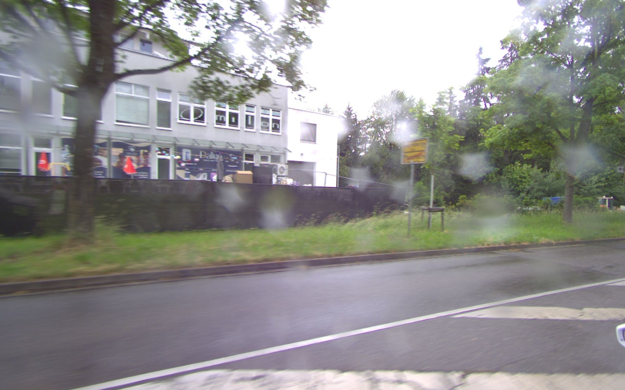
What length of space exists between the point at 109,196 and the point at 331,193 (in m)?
8.89

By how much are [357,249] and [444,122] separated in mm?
5830

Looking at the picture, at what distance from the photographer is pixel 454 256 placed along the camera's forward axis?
9377 millimetres

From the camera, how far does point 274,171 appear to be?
25857mm

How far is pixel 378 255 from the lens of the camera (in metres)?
7.93

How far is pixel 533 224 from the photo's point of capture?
47.1 feet

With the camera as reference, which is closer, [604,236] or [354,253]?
[354,253]

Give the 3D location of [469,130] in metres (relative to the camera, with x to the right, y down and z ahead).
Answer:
(26.37, -10.39, 55.50)

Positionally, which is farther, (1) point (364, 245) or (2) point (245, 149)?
(2) point (245, 149)

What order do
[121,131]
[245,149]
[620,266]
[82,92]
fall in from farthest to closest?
[245,149] > [121,131] > [620,266] > [82,92]

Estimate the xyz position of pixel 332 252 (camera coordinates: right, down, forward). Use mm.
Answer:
(472, 1283, 7683)

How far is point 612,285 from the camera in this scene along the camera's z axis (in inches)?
231

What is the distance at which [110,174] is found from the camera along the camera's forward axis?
1088cm

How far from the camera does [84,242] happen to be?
669 cm

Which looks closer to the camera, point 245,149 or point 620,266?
point 620,266

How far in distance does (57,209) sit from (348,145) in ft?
201

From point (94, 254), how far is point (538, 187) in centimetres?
5796

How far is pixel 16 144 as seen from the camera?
17380mm

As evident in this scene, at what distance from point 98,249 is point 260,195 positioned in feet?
24.5

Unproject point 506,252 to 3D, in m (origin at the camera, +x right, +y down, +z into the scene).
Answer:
(5.39, 1.54, 9.19)

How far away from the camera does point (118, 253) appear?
605 cm

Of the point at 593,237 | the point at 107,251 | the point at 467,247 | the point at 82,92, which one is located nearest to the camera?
the point at 107,251

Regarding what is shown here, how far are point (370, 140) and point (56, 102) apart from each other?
5413 centimetres
